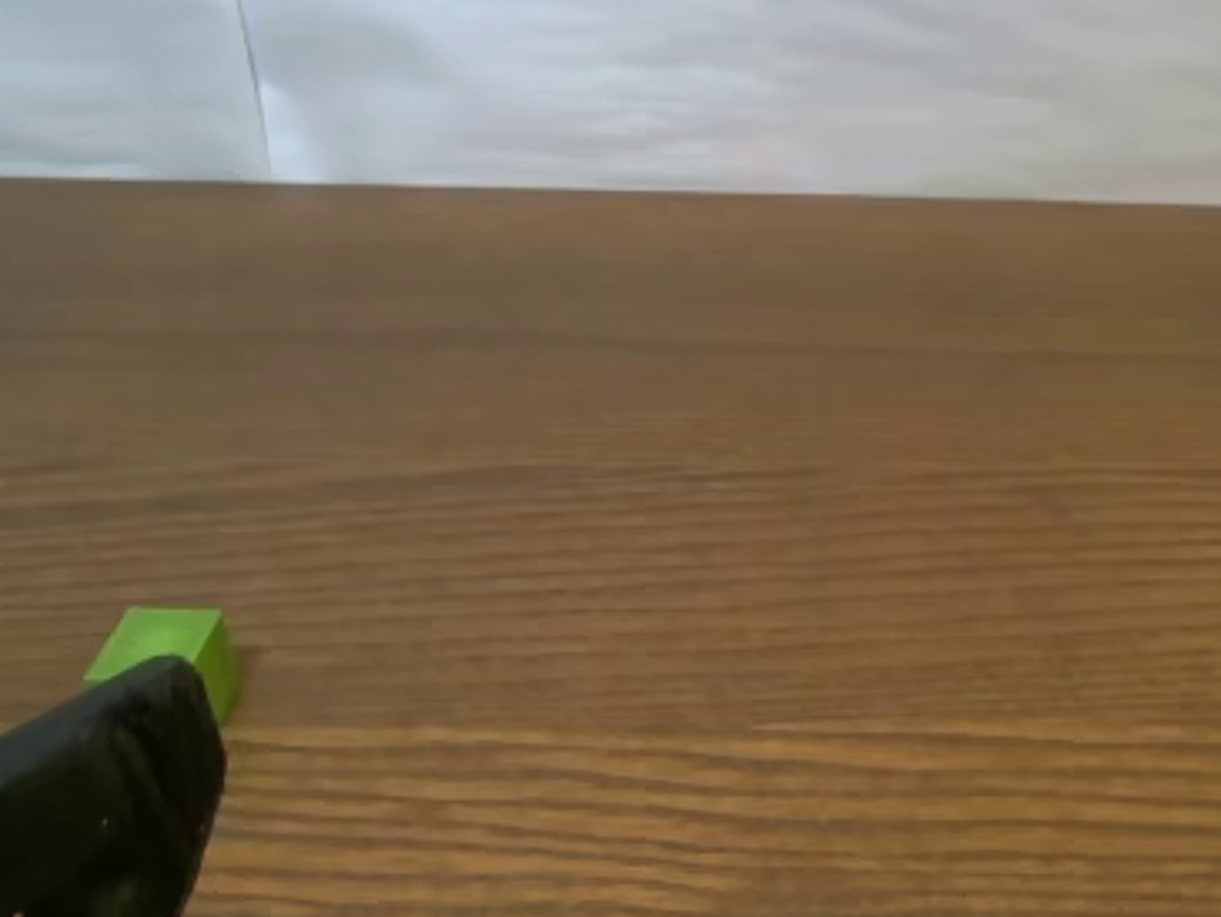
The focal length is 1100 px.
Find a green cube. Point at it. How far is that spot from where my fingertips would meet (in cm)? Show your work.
Where the fingertips would meet: at (750, 726), depth ≈ 9.9 cm
Green cube: at (162, 630), depth ≈ 30.4 cm
Ahead = object depth − fingertip depth = 30.4 − 9.9 = 20.5 cm
Right of the fingertips ≈ -16.3 cm
Down from the fingertips ≈ 3.7 cm
Straight-line distance = √(ahead² + right² + down²) = √(20.5² + (-16.3)² + 3.7²) = 26.5 cm
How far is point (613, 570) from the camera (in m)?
0.370
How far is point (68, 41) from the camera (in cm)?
58.3
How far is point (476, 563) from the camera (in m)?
0.368
